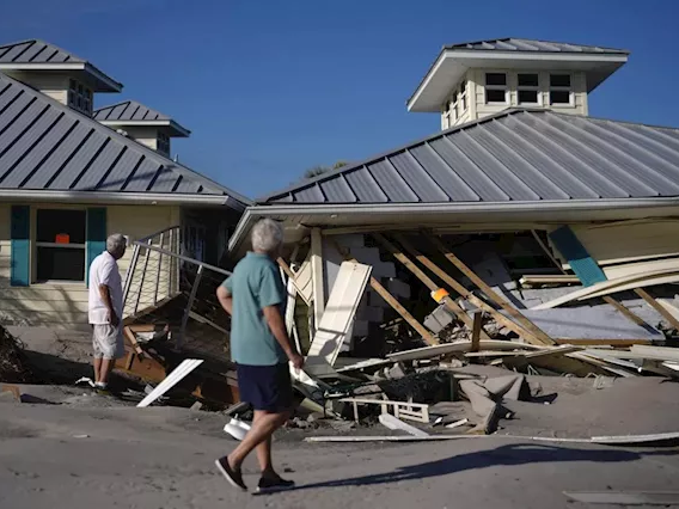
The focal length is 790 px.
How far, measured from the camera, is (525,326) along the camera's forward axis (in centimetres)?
1055

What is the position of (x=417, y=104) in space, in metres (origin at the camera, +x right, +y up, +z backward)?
(1.92, 3.68, -19.35)

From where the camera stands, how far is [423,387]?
358 inches

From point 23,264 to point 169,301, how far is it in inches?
114

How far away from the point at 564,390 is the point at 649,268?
3.00m

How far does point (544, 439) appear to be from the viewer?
6732mm

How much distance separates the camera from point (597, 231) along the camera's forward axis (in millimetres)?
11496

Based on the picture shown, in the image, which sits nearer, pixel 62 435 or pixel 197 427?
pixel 62 435

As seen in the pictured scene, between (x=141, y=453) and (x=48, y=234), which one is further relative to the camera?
(x=48, y=234)

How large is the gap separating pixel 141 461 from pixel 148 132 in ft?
78.2

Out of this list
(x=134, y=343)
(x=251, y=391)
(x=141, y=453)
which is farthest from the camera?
(x=134, y=343)

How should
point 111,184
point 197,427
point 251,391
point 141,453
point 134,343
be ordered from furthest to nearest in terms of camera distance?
point 111,184 > point 134,343 > point 197,427 > point 141,453 > point 251,391

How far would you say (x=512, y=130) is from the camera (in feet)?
47.5

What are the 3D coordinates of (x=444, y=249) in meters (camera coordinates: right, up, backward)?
(1.51, 0.08, -11.43)

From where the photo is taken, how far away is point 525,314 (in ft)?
35.6

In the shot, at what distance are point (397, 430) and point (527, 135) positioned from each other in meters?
8.00

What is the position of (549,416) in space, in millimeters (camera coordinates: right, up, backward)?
(2158, -1666, -8124)

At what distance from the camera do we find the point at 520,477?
16.0 ft

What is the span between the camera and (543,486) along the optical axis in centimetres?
471

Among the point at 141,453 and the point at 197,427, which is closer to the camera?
the point at 141,453

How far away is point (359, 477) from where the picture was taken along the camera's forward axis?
4.95 metres

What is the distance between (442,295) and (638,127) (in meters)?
6.48

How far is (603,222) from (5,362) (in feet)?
27.3
